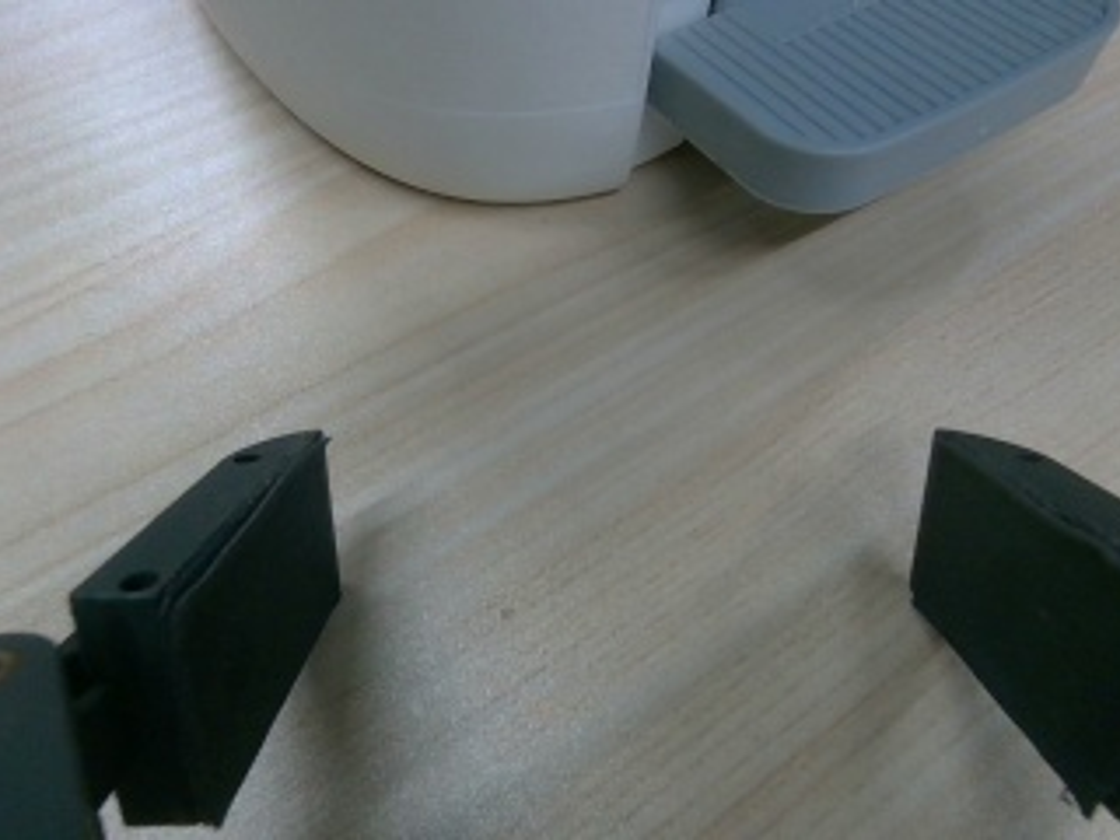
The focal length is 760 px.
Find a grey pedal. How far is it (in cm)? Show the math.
Position in the image: (831, 96)
Edge pixels: (656, 106), (1048, 106)
Apparent size = 1048 - 656 = 392 px
Actual size: about 6.1 cm
Distance from the camera = focal length * actual size / apparent size = 760 * 6.1 / 392 = 11.8 cm
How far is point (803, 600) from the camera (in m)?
0.11
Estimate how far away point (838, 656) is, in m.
0.10
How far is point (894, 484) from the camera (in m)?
0.12
